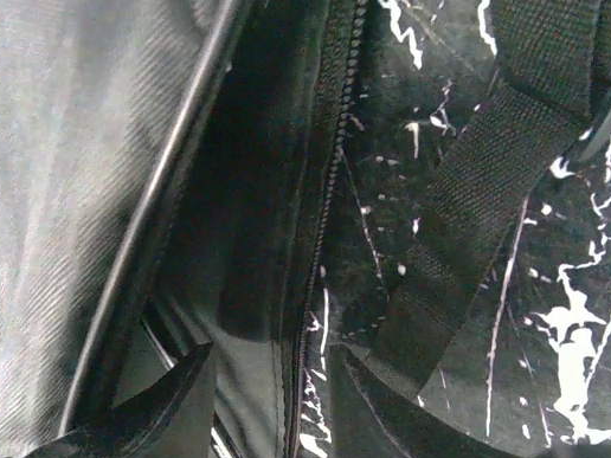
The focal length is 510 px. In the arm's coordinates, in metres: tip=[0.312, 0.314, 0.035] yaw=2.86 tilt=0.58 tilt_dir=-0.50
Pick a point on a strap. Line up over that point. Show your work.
Strap: at (559, 36)
Going straight down, the gripper lands at: (299, 325)
Offset right in the image ~ 0.045 m
Offset up in the image ~ 0.092 m
Image right, in the arm's axes = (cos(yaw), sin(yaw)) = (cos(2.86), sin(2.86)) = (-0.961, 0.278)
Image up, in the arm's axes = (-sin(yaw), cos(yaw)) = (-0.278, -0.961)
Move = offset right * image right + offset up * image up = 0.045 * (-0.961, 0.278) + 0.092 * (-0.278, -0.961) = (-0.069, -0.076) m
Goal = tip + move = (0.312, 0.314) + (-0.069, -0.076) = (0.243, 0.238) m
Length of the move = sqrt((-0.069)**2 + (-0.076)**2) = 0.103 m
Already lined up (within 0.02 m)? 0.103 >= 0.02, so no
